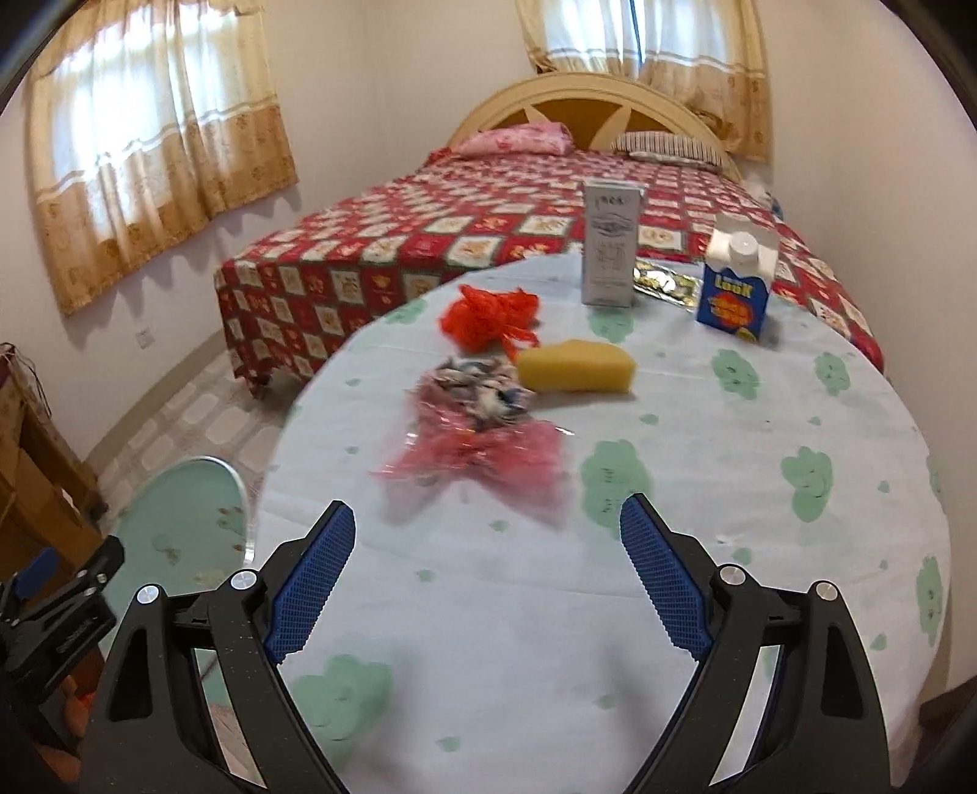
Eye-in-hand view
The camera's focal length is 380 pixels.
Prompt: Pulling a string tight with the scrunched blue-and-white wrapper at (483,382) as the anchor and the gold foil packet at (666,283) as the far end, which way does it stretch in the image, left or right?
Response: right

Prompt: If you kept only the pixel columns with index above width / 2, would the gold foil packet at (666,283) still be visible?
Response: yes

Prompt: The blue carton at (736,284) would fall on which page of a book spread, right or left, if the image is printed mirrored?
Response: left

